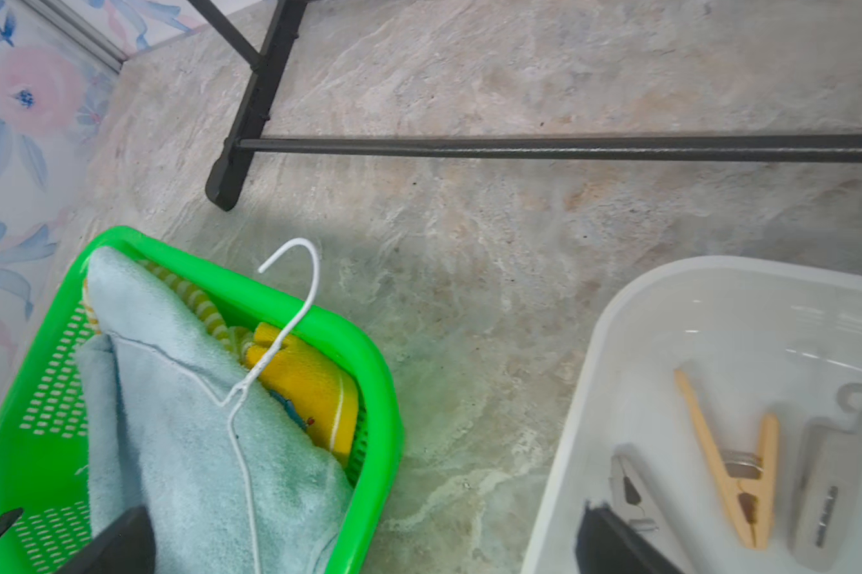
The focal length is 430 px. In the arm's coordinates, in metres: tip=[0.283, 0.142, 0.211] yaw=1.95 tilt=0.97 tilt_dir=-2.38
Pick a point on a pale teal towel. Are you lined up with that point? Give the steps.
Pale teal towel: pixel (160, 449)
Where the gripper would land if it went straight down: (541, 502)
Gap right in the image ~ -0.229 m
Gap up in the image ~ 0.028 m
Image right, in the arm's axes = (cos(yaw), sin(yaw)) = (cos(1.95), sin(1.95)) = (-0.370, 0.929)
Image up, in the arm's axes = (-sin(yaw), cos(yaw)) = (-0.929, -0.370)
Move = gap right * image right + gap up * image up = -0.229 * (-0.370, 0.929) + 0.028 * (-0.929, -0.370) = (0.059, -0.223) m
New position = tip + move = (0.283, 0.142) + (0.059, -0.223) = (0.342, -0.081) m
Distance to move = sqrt(0.059**2 + (-0.223)**2) = 0.231 m
Lined up (within 0.02 m)? 0.231 >= 0.02, so no
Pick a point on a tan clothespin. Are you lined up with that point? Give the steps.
Tan clothespin: pixel (746, 473)
Where the gripper would land if it went straight down: (541, 502)
Gap right in the image ~ 0.098 m
Gap up in the image ~ 0.014 m
Image right, in the arm's axes = (cos(yaw), sin(yaw)) = (cos(1.95), sin(1.95)) = (-0.370, 0.929)
Image up, in the arm's axes = (-sin(yaw), cos(yaw)) = (-0.929, -0.370)
Move = gap right * image right + gap up * image up = 0.098 * (-0.370, 0.929) + 0.014 * (-0.929, -0.370) = (-0.049, 0.086) m
New position = tip + move = (0.283, 0.142) + (-0.049, 0.086) = (0.234, 0.228) m
Distance to move = sqrt((-0.049)**2 + 0.086**2) = 0.099 m
Lined up (within 0.02 m)? 0.099 >= 0.02, so no
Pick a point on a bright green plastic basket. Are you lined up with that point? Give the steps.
Bright green plastic basket: pixel (31, 476)
Where the gripper would land if it went straight down: (541, 502)
Gap right in the image ~ -0.430 m
Gap up in the image ~ 0.013 m
Image right, in the arm's axes = (cos(yaw), sin(yaw)) = (cos(1.95), sin(1.95)) = (-0.370, 0.929)
Image up, in the arm's axes = (-sin(yaw), cos(yaw)) = (-0.929, -0.370)
Move = gap right * image right + gap up * image up = -0.430 * (-0.370, 0.929) + 0.013 * (-0.929, -0.370) = (0.147, -0.404) m
New position = tip + move = (0.283, 0.142) + (0.147, -0.404) = (0.430, -0.262) m
Distance to move = sqrt(0.147**2 + (-0.404)**2) = 0.430 m
Lined up (within 0.02 m)? 0.430 >= 0.02, so no
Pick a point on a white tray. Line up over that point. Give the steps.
White tray: pixel (775, 331)
Where the gripper would land if it went straight down: (541, 502)
Gap right in the image ~ 0.123 m
Gap up in the image ~ 0.074 m
Image right, in the arm's axes = (cos(yaw), sin(yaw)) = (cos(1.95), sin(1.95)) = (-0.370, 0.929)
Image up, in the arm's axes = (-sin(yaw), cos(yaw)) = (-0.929, -0.370)
Move = gap right * image right + gap up * image up = 0.123 * (-0.370, 0.929) + 0.074 * (-0.929, -0.370) = (-0.114, 0.087) m
New position = tip + move = (0.283, 0.142) + (-0.114, 0.087) = (0.169, 0.229) m
Distance to move = sqrt((-0.114)**2 + 0.087**2) = 0.143 m
Already lined up (within 0.02 m)? 0.143 >= 0.02, so no
